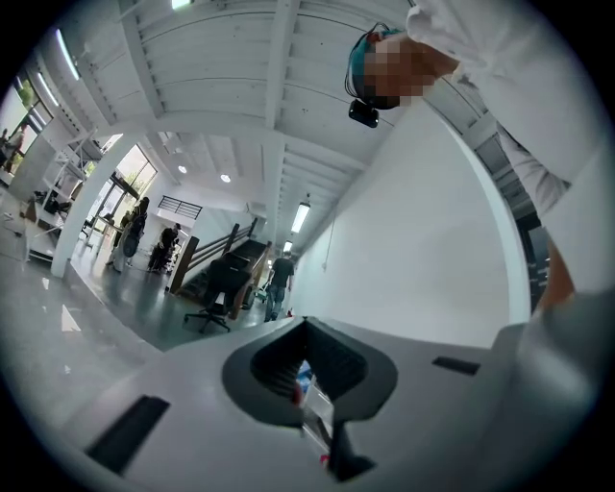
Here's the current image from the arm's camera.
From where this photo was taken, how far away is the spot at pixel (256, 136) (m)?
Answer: 1.4 m.
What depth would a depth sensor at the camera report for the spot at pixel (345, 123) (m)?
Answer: 1.2 m.
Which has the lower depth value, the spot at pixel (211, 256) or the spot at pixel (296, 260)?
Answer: The spot at pixel (211, 256).
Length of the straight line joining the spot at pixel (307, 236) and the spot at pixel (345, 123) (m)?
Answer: 3.1 m.
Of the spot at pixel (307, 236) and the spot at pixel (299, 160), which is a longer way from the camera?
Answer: The spot at pixel (307, 236).
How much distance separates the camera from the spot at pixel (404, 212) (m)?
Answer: 0.8 m.
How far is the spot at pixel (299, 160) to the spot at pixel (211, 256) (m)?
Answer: 3.2 m.
